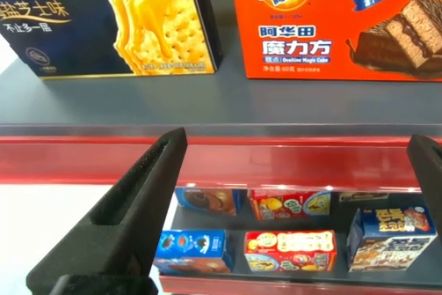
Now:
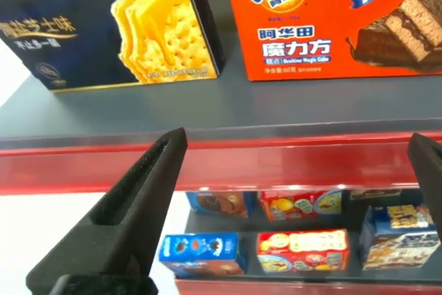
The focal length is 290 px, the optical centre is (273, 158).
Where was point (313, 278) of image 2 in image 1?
[299, 278]
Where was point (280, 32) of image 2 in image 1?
[281, 30]
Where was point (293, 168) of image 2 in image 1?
[286, 168]
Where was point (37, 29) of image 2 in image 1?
[28, 12]
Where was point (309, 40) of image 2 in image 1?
[310, 40]
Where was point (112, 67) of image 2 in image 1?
[106, 56]
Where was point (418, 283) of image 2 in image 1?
[401, 286]
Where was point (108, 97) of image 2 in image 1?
[100, 87]
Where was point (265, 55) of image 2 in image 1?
[265, 53]
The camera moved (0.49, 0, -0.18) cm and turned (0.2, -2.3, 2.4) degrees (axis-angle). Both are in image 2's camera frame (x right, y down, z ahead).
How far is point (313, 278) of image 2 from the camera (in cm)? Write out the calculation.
In image 1: (299, 278)
Lens distortion: small
Corrected for the turn = (299, 278) rotated by (-0.2, 2.3, -2.4) degrees = (316, 278)
Shift in x = 316 − 313 = 3 px, too small to triangulate
Depth by eye ≈ 50.4 cm
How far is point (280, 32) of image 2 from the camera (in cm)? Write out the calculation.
In image 1: (281, 30)
Lens distortion: small
Corrected for the turn = (281, 30) rotated by (-0.2, 2.3, -2.4) degrees = (287, 31)
Shift in x = 287 − 280 = 7 px, too small to triangulate
Depth by eye ≈ 20.5 cm
